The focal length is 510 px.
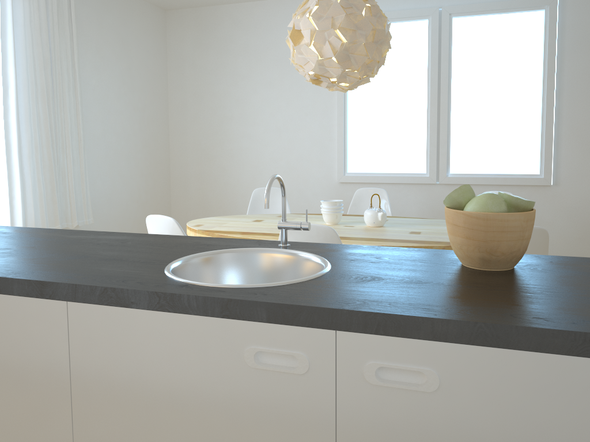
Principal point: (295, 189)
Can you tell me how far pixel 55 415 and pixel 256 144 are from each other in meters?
4.20

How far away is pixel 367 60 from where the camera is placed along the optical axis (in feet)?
9.74

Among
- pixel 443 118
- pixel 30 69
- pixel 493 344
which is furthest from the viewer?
pixel 443 118

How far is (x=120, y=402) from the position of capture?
1086 millimetres

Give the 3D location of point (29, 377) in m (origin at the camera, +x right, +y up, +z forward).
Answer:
(-0.60, -0.43, 1.16)

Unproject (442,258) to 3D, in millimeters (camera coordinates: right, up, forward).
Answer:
(383, -181, 1320)

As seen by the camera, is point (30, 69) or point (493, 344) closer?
point (493, 344)

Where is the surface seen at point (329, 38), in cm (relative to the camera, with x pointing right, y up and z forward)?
(20, 85, 287)

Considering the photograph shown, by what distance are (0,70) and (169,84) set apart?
79.9 inches

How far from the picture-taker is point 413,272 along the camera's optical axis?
3.86 ft

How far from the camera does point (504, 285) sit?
1.06 metres

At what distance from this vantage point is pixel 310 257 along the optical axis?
136 cm

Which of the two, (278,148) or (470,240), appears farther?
(278,148)

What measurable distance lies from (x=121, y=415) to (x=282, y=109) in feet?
13.9

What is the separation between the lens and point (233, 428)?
1.00m

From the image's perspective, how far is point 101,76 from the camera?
14.7 feet

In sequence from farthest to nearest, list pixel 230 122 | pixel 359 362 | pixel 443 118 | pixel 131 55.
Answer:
pixel 230 122 → pixel 131 55 → pixel 443 118 → pixel 359 362

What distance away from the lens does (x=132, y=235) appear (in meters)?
1.71

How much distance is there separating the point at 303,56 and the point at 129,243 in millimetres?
1815

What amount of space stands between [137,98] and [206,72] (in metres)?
0.78

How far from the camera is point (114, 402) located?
1.09m

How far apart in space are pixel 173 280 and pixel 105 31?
402 cm

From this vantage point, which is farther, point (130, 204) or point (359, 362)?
point (130, 204)
